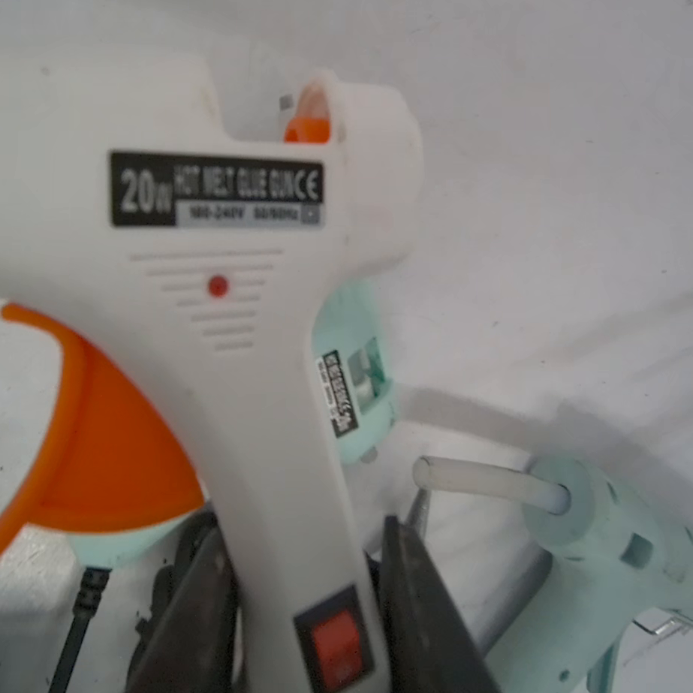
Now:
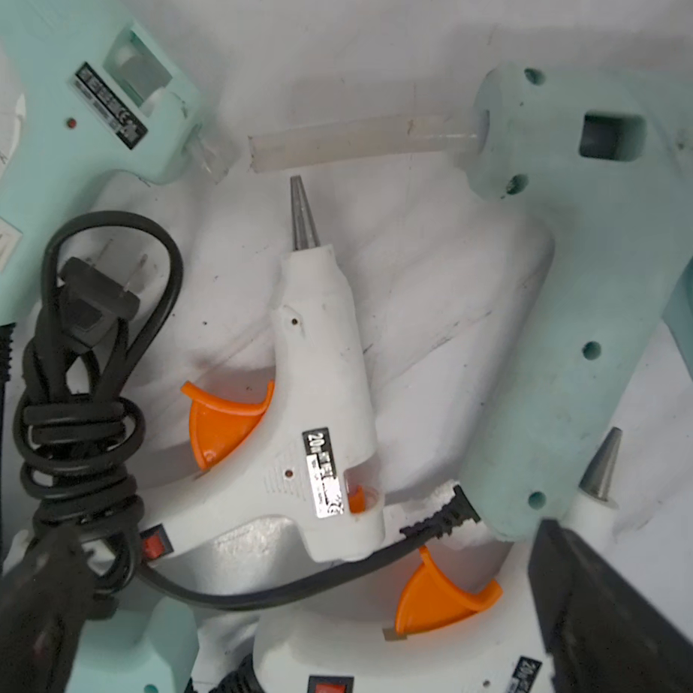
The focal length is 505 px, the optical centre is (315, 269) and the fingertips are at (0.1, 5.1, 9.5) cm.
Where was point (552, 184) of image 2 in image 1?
[593, 566]
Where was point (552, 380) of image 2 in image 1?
[534, 689]
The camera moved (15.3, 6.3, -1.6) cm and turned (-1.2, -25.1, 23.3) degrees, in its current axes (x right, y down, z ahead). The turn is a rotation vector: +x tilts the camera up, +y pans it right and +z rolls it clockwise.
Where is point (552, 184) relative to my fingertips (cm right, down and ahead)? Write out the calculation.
Match in image 1: (593, 566)
Lens distortion: small
Without the rotation = (593, 566) rotated by (1.2, 25.1, -23.3) degrees = (1179, 448)
Shift in x = 1179 - 552 = 627 px
Pixels from centre = 1179 - 315 = 864 px
Depth = (focal length · move right - pixels from centre · move ahead) / shift = (505 · 15.3 - 864 · (-1.6)) / 627 = (7726.5 - (-1382.4)) / 627 = 9108.9 / 627 = 14.5 cm
Right of the camera = (x - centre x) · depth / focal length = (552 - 315) · 14.5 / 505 = 6.8 cm
Down from the camera = (y - centre y) · depth / focal length = (184 - 269) · 14.5 / 505 = -2.4 cm
From the fingertips = (right, down, depth) - fingertips = (6.8, -2.4, 14.5) - (0.1, 5.1, 9.5) = (6.7, -7.5, 5.0) cm
Between the fingers? no
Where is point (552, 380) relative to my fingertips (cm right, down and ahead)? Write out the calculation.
Match in image 1: (534, 689)
Lens distortion: small
Without the rotation = (534, 689) rotated by (1.2, 25.1, -23.3) degrees = (1135, 641)
Shift in x = 1135 - 552 = 583 px
Pixels from centre = 1135 - 315 = 820 px
Depth = (focal length · move right - pixels from centre · move ahead) / shift = (505 · 15.3 - 820 · (-1.6)) / 583 = (7726.5 - (-1312)) / 583 = 9038.5 / 583 = 15.5 cm
Right of the camera ≈ 7.3 cm
Down from the camera ≈ 3.2 cm
From the fingertips = (right, down, depth) - fingertips = (7.3, 3.2, 15.5) - (0.1, 5.1, 9.5) = (7.2, -1.9, 6.0) cm
Between the fingers? no
